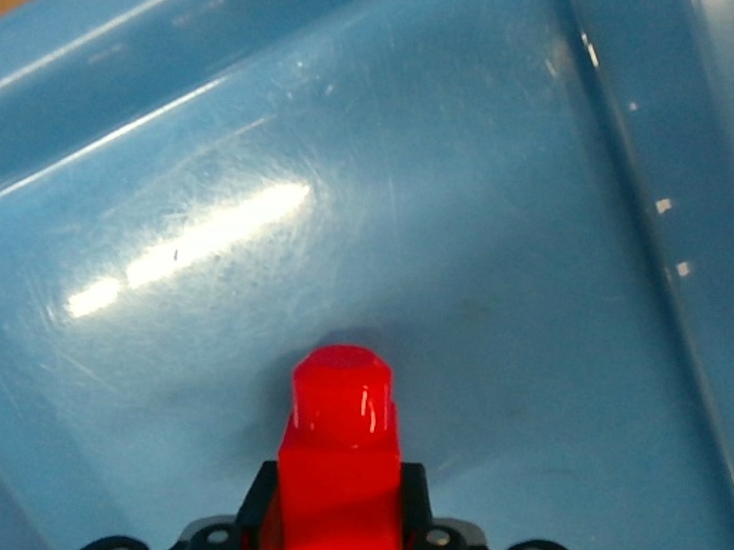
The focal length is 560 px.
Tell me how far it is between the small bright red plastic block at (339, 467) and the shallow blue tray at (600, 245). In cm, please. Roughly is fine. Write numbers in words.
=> Ten centimetres
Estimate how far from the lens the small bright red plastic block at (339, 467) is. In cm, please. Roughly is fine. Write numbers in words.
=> Thirteen centimetres
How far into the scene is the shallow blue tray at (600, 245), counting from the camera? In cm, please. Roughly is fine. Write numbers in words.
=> Sixteen centimetres
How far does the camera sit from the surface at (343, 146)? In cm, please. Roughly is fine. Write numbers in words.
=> Fifteen centimetres
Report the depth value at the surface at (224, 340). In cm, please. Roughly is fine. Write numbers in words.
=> Sixteen centimetres
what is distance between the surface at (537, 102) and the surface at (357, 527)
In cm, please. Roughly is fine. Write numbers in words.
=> Twelve centimetres
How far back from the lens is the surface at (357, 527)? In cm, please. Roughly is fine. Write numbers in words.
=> Fourteen centimetres
